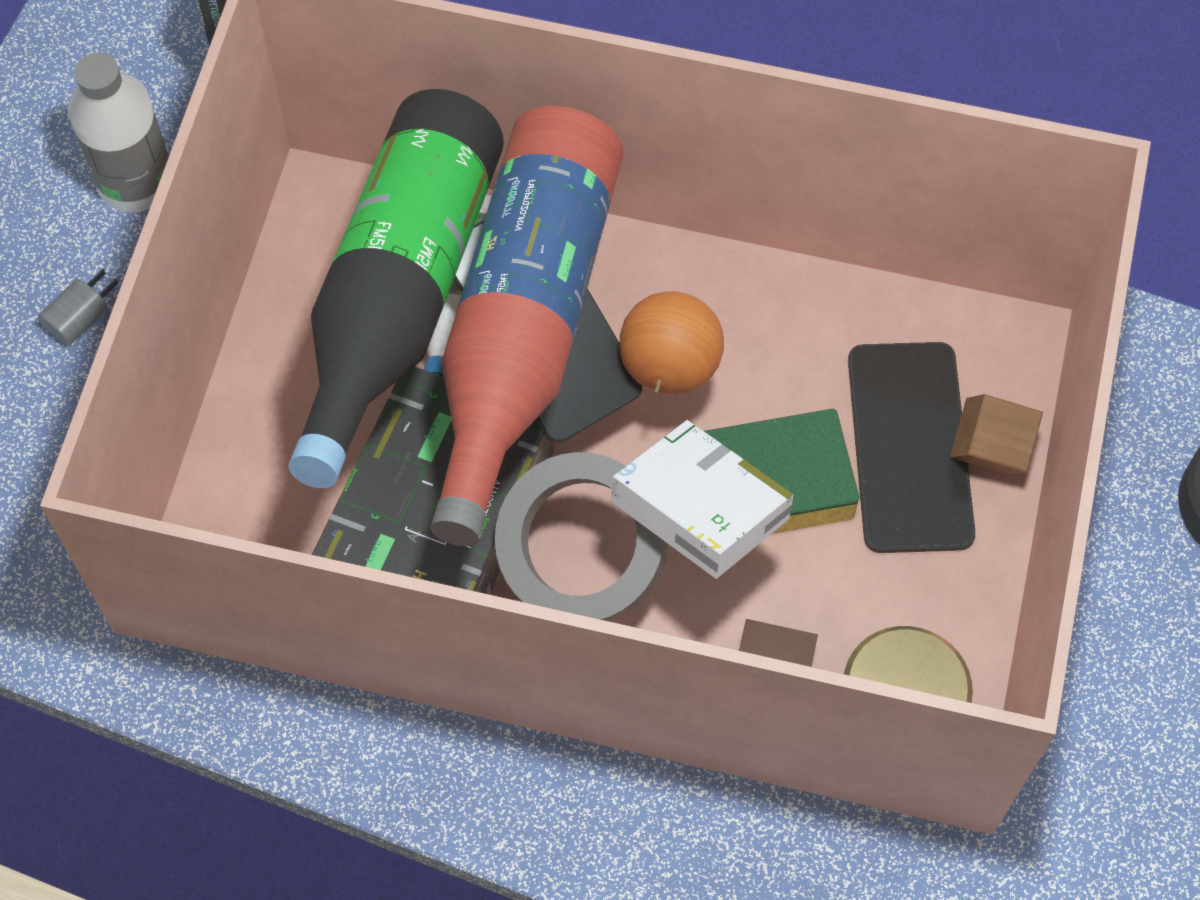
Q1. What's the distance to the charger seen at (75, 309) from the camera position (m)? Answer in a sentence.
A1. From where the picture was taken, the charger seen at (75, 309) is about 1.59 metres away.

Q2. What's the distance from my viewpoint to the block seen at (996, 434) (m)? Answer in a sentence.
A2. Along the camera's viewing axis, the block seen at (996, 434) is 1.52 metres out.

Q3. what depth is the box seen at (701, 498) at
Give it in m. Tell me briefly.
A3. The box seen at (701, 498) sits 1.41 metres from the camera.

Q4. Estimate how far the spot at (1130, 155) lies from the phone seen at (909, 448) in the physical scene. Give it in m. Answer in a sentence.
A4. Measured point to point, the phone seen at (909, 448) and the spot at (1130, 155) are 0.26 metres apart.

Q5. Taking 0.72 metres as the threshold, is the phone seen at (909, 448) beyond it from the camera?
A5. yes

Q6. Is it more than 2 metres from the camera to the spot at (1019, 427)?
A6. no

